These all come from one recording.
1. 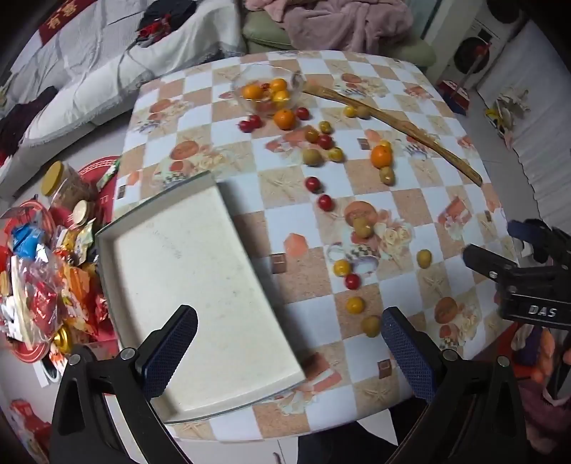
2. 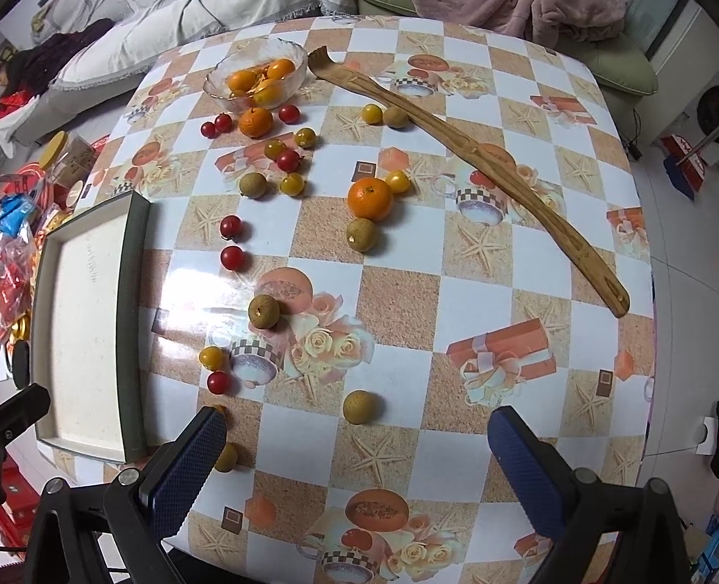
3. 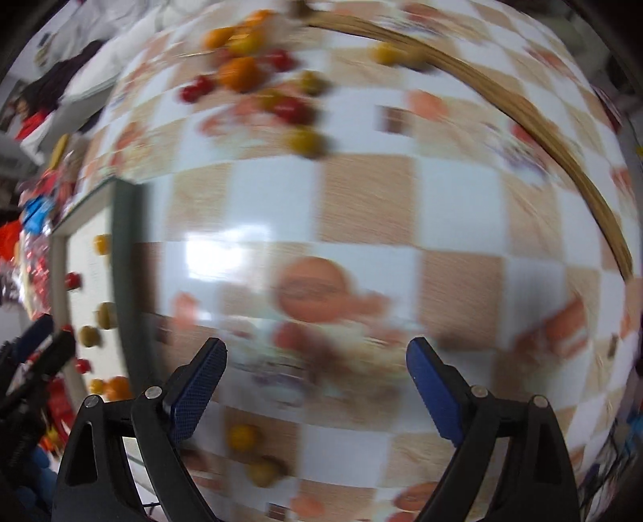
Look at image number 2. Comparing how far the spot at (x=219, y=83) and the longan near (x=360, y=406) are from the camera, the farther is the spot at (x=219, y=83).
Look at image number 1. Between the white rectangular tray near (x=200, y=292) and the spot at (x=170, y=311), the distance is 52mm.
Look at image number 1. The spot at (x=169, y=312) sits 252mm from the camera.
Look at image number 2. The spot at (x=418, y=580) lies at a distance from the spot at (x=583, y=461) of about 190mm.
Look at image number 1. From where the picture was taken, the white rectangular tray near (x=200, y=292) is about 262mm away.
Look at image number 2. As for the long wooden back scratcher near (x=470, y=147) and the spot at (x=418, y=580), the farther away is the long wooden back scratcher near (x=470, y=147).
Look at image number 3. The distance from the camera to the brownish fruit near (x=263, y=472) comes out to 142mm.
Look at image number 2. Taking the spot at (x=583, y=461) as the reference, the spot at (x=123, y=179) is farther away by 112mm.
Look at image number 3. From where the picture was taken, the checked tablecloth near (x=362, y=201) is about 151mm away.
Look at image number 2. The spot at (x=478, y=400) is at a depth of 231mm.
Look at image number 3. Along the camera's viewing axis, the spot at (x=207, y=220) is 173mm out.
